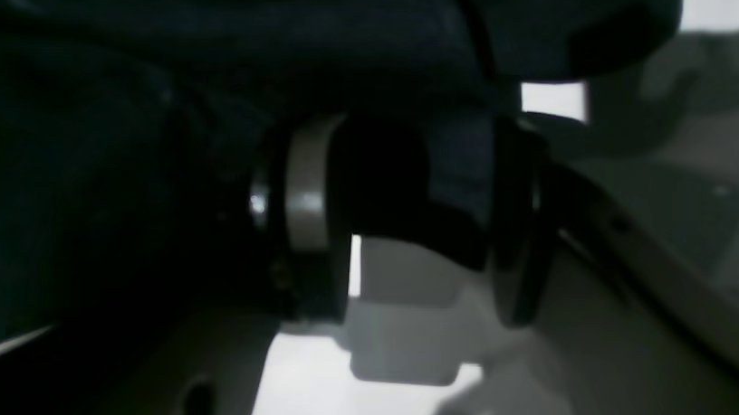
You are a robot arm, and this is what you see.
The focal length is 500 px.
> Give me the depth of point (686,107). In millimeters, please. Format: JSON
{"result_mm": 111}
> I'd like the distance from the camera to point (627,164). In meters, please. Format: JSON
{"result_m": 0.115}
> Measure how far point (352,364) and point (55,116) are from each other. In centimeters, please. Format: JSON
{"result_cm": 10.1}
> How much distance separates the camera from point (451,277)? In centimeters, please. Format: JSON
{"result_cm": 13.3}
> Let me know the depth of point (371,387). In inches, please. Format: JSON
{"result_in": 5.7}
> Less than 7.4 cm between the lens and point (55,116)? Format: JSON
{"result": false}
